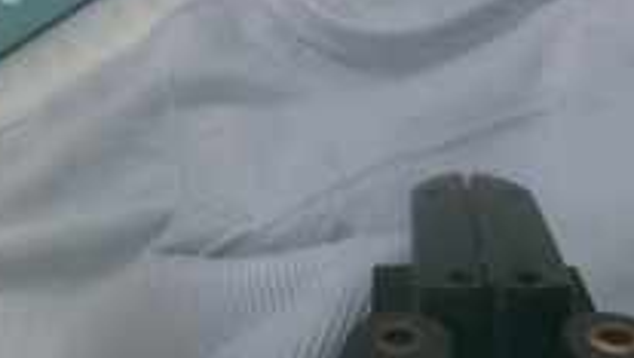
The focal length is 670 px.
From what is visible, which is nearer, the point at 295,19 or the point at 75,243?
the point at 75,243

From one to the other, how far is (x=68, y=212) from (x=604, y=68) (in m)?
0.175

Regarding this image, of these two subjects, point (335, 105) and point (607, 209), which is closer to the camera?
point (607, 209)

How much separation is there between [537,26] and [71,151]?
0.553 feet

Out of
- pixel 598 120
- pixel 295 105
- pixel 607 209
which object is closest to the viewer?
pixel 607 209

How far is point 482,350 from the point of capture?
78 mm

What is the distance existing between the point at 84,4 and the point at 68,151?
0.120 m

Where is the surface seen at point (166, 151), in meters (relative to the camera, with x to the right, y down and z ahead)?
(-0.051, -0.010, 0.241)

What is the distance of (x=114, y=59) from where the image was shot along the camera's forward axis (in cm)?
28.0

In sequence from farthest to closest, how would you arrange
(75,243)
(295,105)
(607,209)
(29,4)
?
(29,4), (295,105), (75,243), (607,209)

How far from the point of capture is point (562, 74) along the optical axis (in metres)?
0.198

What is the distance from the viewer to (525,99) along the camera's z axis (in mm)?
198

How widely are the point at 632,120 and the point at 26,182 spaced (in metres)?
0.196

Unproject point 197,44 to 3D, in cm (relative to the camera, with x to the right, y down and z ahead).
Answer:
(-4.5, -5.2, 26.6)

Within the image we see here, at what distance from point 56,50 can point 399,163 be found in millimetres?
190

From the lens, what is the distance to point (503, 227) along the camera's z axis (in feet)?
0.294

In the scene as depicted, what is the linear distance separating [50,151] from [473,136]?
0.497 ft

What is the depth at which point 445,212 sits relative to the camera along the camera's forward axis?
96 mm

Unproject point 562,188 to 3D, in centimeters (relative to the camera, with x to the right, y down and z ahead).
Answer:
(6.4, 0.2, 16.6)

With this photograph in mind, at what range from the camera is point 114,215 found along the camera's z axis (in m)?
0.219

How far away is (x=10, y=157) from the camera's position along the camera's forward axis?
10.18 inches

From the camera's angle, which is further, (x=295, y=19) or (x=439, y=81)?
(x=295, y=19)

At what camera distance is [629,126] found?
0.172 meters
